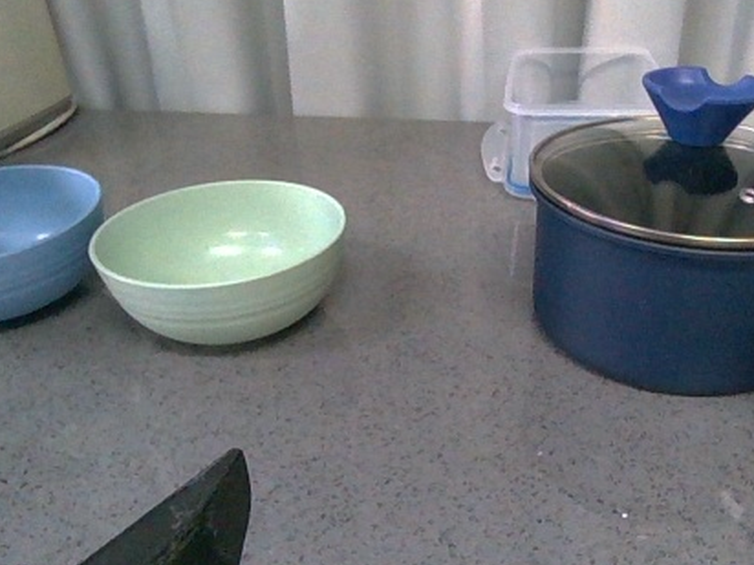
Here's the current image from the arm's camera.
- remaining stroke from fingertips to the dark navy pot located at (694, 280): 21.3 cm
- claw tip to the green bowl located at (218, 251) distance: 40.0 cm
- the dark navy pot located at (694, 280) left/right of gripper: right
